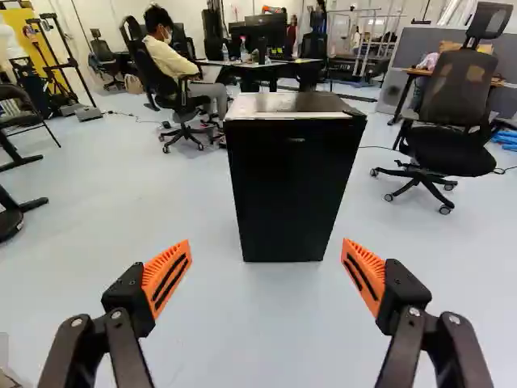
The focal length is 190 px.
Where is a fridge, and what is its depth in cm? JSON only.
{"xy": [293, 182], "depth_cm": 76.7}
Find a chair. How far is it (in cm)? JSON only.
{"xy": [452, 97], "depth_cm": 129.7}
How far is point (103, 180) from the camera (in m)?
1.83
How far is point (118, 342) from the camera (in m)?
0.09
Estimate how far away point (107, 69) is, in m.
5.45
